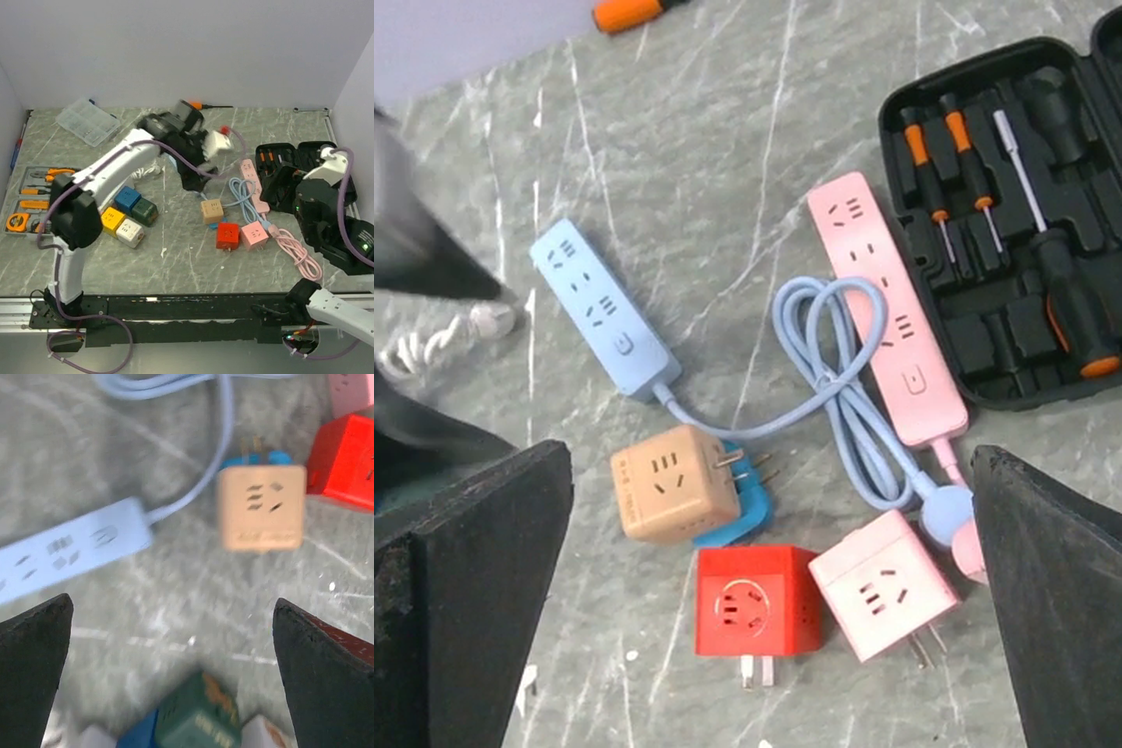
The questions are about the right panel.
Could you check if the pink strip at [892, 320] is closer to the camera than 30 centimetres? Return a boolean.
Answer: False
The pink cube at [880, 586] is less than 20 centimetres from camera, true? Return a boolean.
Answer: False
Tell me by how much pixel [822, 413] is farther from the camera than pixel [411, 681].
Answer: Depth difference is 37.1 centimetres.
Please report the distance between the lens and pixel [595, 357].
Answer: Depth: 54.3 centimetres.
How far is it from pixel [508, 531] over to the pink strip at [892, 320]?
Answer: ~34.7 centimetres
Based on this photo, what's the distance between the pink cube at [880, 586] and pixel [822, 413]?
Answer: approx 13.9 centimetres
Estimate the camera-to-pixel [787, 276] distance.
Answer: Somewhere near 50.5 centimetres.
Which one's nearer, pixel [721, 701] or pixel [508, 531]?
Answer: Pixel [508, 531] is nearer the lens.
